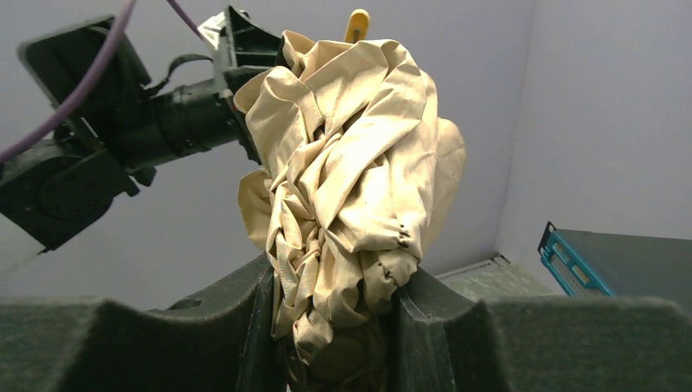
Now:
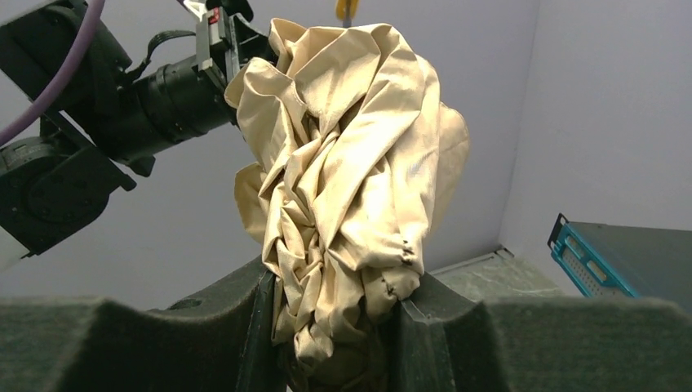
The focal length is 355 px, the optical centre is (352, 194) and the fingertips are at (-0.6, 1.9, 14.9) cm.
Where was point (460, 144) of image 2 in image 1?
[457, 150]
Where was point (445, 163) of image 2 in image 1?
[444, 168]
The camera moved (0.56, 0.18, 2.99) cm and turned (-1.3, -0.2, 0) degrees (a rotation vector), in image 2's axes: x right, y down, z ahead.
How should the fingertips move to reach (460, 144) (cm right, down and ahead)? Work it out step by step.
Same point in image 1: (457, 150)
Lens distortion: too large to triangulate
Depth by eye ≈ 15.1 cm
Right of the camera = (x - centre x) · depth / focal length = (460 - 352) · 15.1 / 355 = 4.6 cm
Down from the camera = (y - centre y) · depth / focal length = (144 - 194) · 15.1 / 355 = -2.1 cm
Offset = (right, down, depth) - fingertips = (4.6, -2.1, 15.1) - (-0.6, 1.9, 14.9) = (5.2, -4.0, 0.2) cm
Is that point where the fingertips would close? no
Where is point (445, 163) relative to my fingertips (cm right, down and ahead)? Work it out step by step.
Same point in image 1: (444, 168)
Lens distortion: small
Corrected for the turn = (444, 168) rotated by (1.3, 0.2, 0) degrees = (446, 160)
Disparity in y = 160 - 163 = -3 px, too small to triangulate
Depth by eye ≈ 13.9 cm
Right of the camera = (x - centre x) · depth / focal length = (445 - 352) · 13.9 / 355 = 3.6 cm
Down from the camera = (y - centre y) · depth / focal length = (163 - 194) · 13.9 / 355 = -1.2 cm
Offset = (right, down, depth) - fingertips = (3.6, -1.2, 13.9) - (-0.6, 1.9, 14.9) = (4.2, -3.1, -1.0) cm
Is that point where the fingertips would close? no
